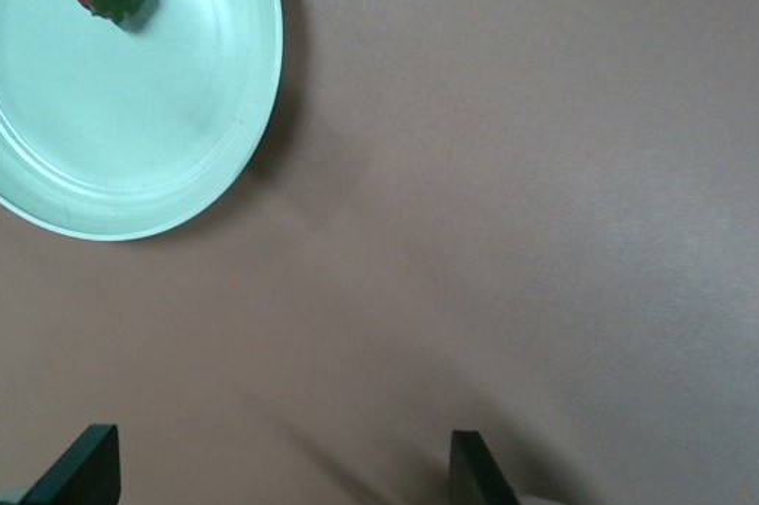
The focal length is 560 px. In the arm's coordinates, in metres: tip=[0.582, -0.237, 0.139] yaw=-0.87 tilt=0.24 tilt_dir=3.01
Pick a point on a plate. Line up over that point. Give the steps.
Plate: pixel (99, 105)
Going straight down, the gripper lands at: (347, 301)
Error right in the picture ≈ -0.129 m
Error up in the picture ≈ 0.103 m
Picture right, in the arm's axes = (cos(yaw), sin(yaw)) = (cos(-0.87), sin(-0.87)) = (0.645, -0.764)
Picture up, in the arm's axes = (-sin(yaw), cos(yaw)) = (0.764, 0.645)
Move = error right × picture right + error up × picture up = -0.129 × (0.645, -0.764) + 0.103 × (0.764, 0.645) = (-0.005, 0.165) m
Goal = tip + move = (0.582, -0.237) + (-0.005, 0.165) = (0.577, -0.072) m
Length of the move = √((-0.005)² + 0.165²) = 0.165 m
Already lined up (within 0.02 m)? 0.165 ≥ 0.02, so no
